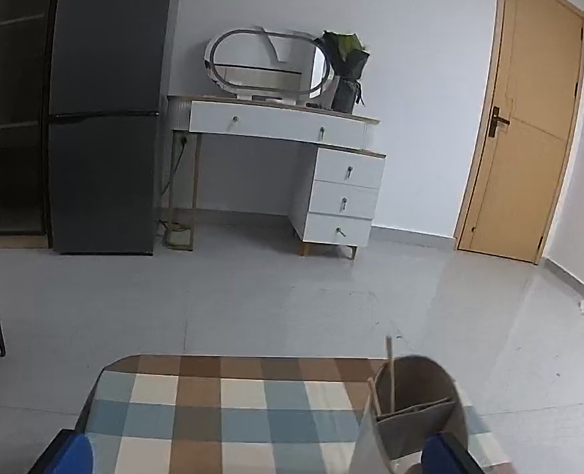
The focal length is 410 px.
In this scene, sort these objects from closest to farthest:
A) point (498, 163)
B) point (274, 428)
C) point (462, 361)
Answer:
point (274, 428) < point (462, 361) < point (498, 163)

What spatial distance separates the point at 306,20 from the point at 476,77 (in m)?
1.123

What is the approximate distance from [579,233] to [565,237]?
147mm

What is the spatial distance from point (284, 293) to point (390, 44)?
1.595 metres

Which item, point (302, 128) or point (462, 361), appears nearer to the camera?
point (462, 361)

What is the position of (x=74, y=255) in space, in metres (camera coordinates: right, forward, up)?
(-0.986, 1.687, -0.051)

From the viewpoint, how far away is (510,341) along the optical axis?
5.239ft

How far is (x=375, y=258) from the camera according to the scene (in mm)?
2222

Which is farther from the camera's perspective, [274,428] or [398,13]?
[398,13]

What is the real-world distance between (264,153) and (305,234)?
1.928ft

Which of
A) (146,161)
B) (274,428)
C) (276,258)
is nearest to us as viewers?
(274,428)

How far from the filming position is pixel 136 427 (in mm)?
443

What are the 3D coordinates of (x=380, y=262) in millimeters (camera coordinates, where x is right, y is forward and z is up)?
(477, 2185, -128)

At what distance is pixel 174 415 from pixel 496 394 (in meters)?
1.175

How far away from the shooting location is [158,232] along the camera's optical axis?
81.46 inches

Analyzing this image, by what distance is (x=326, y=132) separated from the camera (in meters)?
1.802

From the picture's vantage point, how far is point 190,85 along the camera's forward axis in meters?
2.051

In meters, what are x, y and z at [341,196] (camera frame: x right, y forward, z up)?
(0.236, 1.941, 0.195)

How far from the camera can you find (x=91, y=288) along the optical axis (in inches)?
56.44

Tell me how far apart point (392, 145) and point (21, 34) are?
2.060 metres

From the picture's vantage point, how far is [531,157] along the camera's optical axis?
8.528ft

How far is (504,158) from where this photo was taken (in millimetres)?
2562

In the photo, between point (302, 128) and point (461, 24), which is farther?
point (461, 24)
